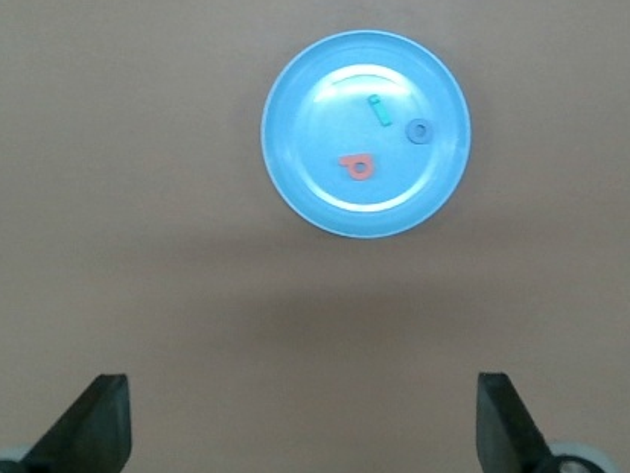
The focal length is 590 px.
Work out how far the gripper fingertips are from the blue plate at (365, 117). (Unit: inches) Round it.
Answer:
17 inches in a straight line.
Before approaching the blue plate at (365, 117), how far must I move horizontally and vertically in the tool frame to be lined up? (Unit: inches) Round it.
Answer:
You'd move 1 inch to the right and 3 inches up.
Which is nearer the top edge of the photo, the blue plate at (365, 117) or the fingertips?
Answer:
The blue plate at (365, 117) is nearer the top of the photo than the fingertips.
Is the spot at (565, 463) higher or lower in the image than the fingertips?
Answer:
In the image, the spot at (565, 463) appears lower than the fingertips.
